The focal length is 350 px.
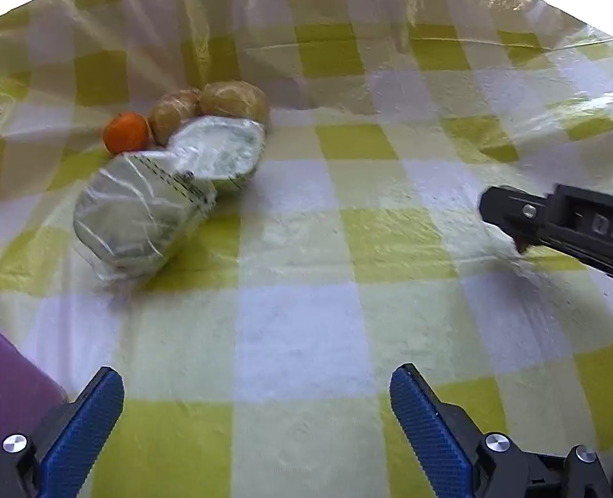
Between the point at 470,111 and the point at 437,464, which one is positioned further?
the point at 470,111

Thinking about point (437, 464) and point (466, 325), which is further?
point (466, 325)

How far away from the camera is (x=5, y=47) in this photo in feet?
0.721

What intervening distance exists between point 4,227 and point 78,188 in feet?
0.231

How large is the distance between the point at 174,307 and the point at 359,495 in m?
0.116

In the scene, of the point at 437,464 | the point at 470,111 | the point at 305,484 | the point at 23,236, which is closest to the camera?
the point at 437,464

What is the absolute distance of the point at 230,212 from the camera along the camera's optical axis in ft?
0.671

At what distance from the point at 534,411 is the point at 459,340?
2.04 inches

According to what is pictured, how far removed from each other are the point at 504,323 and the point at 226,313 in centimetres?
13.7

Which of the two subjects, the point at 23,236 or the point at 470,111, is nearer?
the point at 23,236

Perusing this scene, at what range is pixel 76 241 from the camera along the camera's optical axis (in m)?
0.186

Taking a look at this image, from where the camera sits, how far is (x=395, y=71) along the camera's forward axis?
297mm

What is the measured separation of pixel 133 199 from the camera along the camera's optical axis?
15.4 centimetres

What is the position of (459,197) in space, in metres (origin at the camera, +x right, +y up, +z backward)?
(0.105, 0.036, -0.223)

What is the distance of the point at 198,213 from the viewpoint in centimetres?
16.4

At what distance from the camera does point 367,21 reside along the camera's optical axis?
11.32 inches

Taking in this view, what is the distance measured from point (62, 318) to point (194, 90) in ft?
0.715

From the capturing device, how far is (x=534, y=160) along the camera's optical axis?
0.246 meters

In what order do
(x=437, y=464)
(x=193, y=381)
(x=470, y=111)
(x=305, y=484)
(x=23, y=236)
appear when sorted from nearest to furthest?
(x=437, y=464) → (x=305, y=484) → (x=193, y=381) → (x=23, y=236) → (x=470, y=111)

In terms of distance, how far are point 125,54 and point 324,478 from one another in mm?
360

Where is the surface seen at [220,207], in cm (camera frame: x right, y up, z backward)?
(-5.1, 2.6, -20.7)

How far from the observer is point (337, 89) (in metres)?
0.299

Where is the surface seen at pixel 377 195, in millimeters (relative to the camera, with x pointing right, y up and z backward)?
(46, 34, -219)
